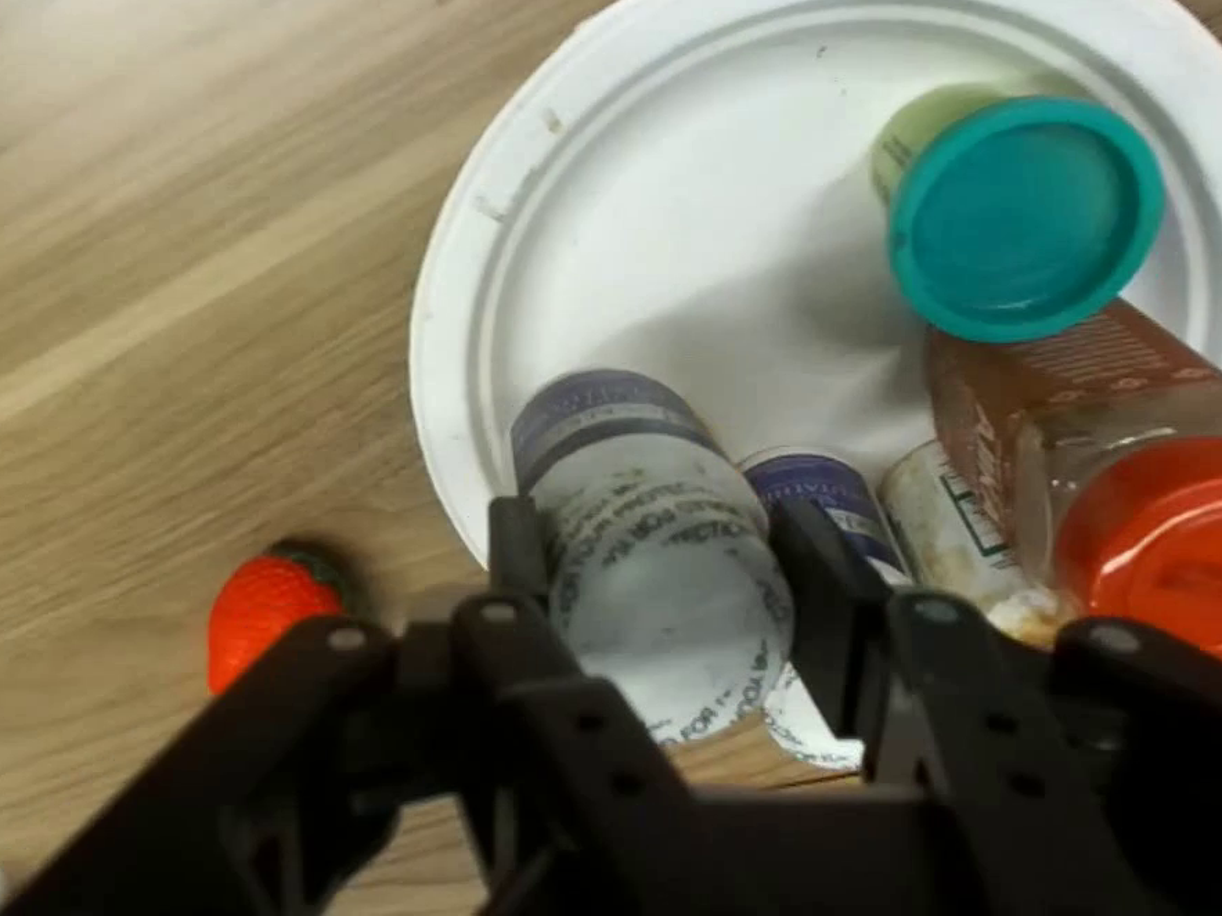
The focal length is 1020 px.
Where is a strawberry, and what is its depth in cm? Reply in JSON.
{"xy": [281, 588], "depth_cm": 29.9}
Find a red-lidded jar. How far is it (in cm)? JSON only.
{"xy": [1161, 519], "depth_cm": 17.5}
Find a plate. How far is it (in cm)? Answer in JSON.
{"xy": [656, 246], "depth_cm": 26.9}
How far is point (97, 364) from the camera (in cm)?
30.5
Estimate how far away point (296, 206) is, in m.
0.277
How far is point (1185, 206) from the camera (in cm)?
23.9
